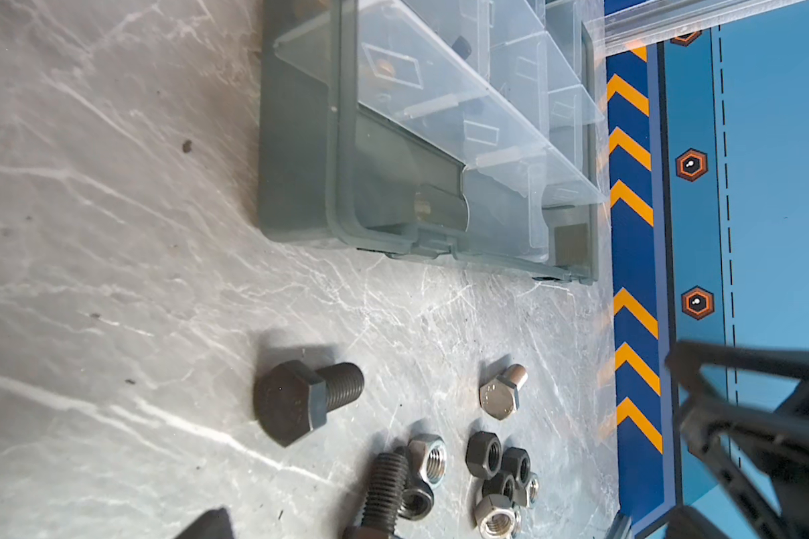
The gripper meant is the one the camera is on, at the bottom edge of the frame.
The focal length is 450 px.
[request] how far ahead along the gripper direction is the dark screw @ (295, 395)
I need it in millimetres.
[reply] approx. 56 millimetres
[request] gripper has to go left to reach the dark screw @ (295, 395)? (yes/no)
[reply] yes
